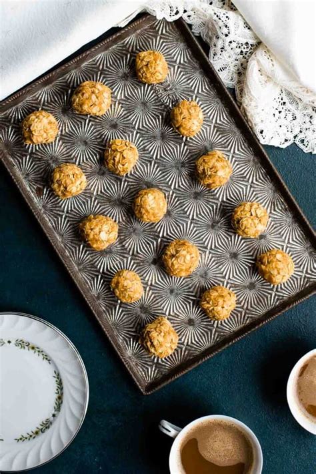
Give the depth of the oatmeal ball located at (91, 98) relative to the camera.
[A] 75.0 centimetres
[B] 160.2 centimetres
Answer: [A]
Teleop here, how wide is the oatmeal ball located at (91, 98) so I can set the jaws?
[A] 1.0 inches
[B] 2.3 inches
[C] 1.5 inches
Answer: [C]
